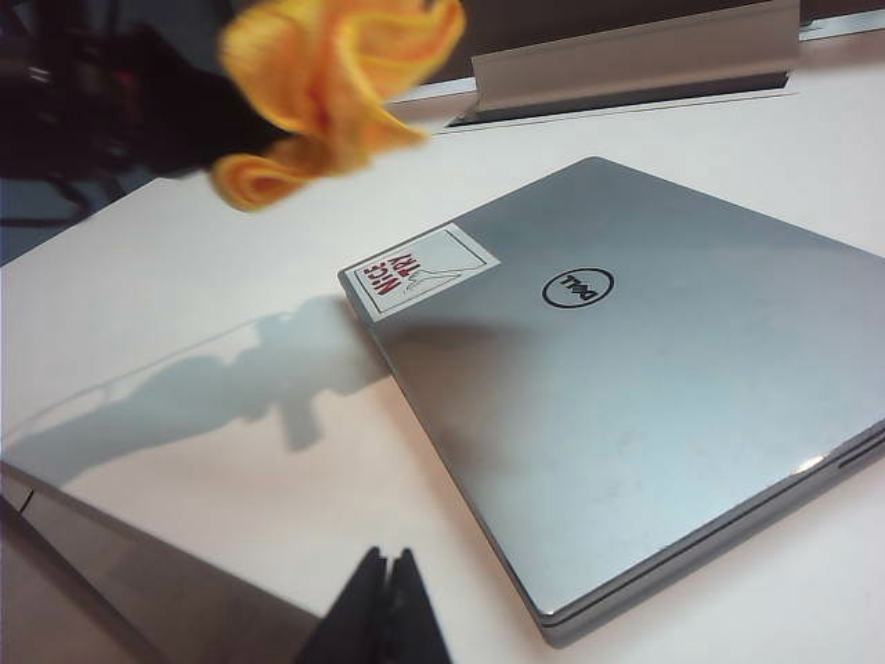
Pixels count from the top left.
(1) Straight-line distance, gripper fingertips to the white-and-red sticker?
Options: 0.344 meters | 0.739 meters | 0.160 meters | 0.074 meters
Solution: 0.344 meters
